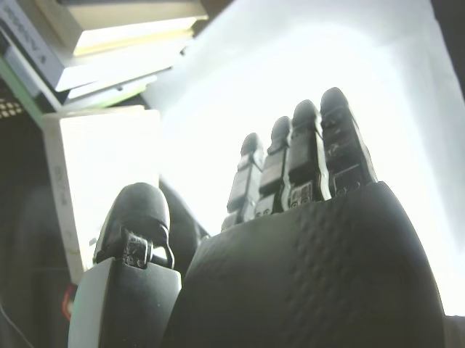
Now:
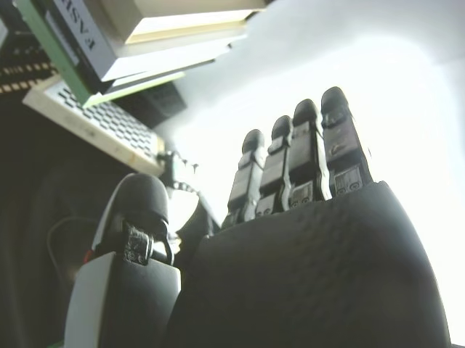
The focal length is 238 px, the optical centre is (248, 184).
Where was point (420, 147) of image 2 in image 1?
[374, 129]
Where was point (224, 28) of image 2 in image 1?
[172, 36]
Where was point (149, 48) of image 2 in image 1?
[97, 58]
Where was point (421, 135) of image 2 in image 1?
[373, 118]
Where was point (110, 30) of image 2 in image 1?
[57, 43]
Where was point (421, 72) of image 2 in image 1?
[361, 59]
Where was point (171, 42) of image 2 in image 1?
[118, 51]
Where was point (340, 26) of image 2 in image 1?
[284, 26]
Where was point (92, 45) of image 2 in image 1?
[44, 60]
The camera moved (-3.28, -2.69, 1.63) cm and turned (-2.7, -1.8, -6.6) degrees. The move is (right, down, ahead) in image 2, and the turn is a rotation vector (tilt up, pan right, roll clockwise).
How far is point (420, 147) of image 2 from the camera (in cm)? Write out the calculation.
Same point in image 1: (374, 129)
Lens distortion: small
Without the rotation = (374, 129) rotated by (2.7, 1.8, 6.6) degrees = (392, 132)
Shift in x = 392 − 420 = -28 px
Pixels from centre = 392 − 248 = 144 px
Depth = (focal length × move right − pixels from centre × move ahead) / shift = (238 × (-3.28) − 144 × 1.63) / (-28) = (-780.64 − 234.72) / (-28) = -1015.36 / (-28) = 36.3 cm
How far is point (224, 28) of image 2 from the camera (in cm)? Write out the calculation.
Same point in image 1: (172, 36)
Lens distortion: small
Without the rotation = (172, 36) rotated by (2.7, 1.8, 6.6) degrees = (196, 14)
Shift in x = 196 − 224 = -28 px
Pixels from centre = 196 − 248 = -52 px
Depth = (focal length × move right − pixels from centre × move ahead) / shift = (238 × (-3.28) − (-52) × 1.63) / (-28) = (-780.64 − (-84.76)) / (-28) = -695.88 / (-28) = 24.9 cm
